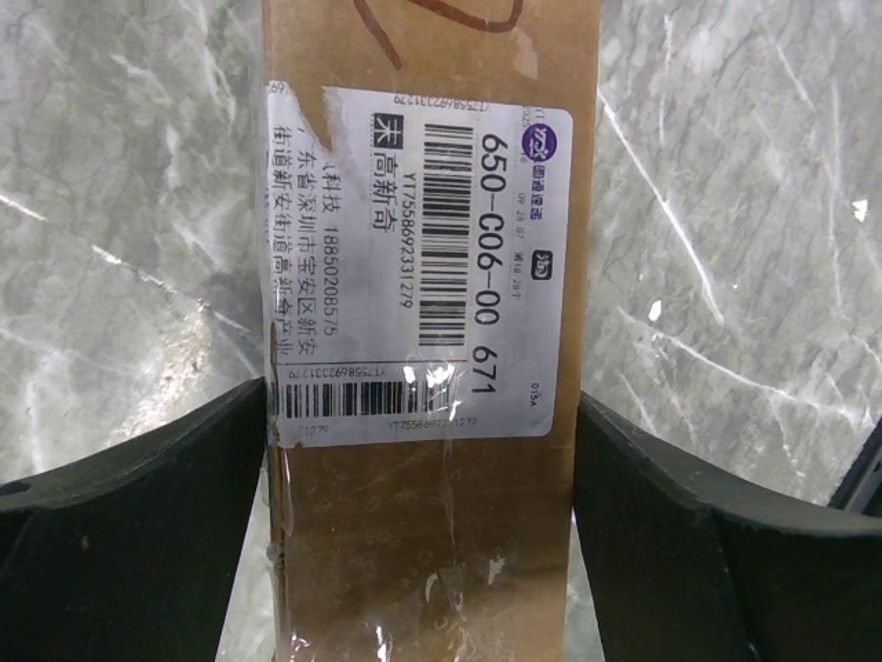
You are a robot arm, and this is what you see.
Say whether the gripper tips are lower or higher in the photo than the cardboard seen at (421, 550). higher
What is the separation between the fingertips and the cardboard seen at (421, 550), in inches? 1.6
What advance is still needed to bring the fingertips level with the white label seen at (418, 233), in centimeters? 0.8
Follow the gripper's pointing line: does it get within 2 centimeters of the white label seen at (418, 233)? no
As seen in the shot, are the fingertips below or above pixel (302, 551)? above
